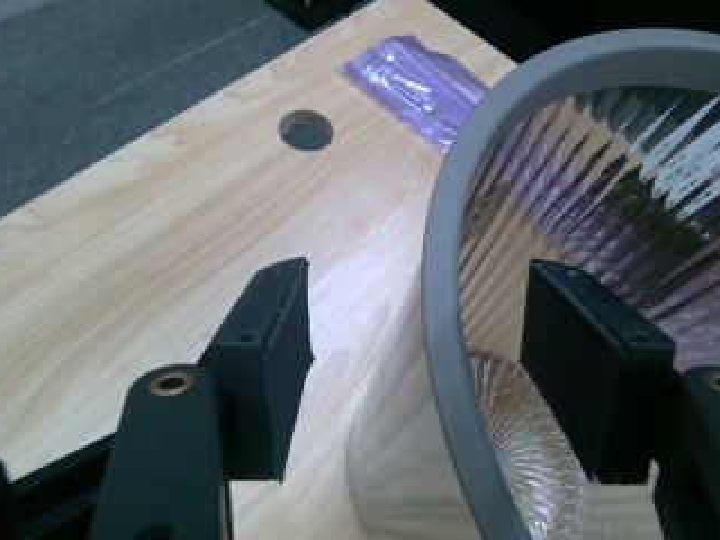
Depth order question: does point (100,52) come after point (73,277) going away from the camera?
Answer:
Yes
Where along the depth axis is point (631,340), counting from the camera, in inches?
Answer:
2.8
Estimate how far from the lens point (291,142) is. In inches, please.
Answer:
17.2
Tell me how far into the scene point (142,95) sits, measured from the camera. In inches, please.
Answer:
49.7
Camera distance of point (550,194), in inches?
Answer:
7.7
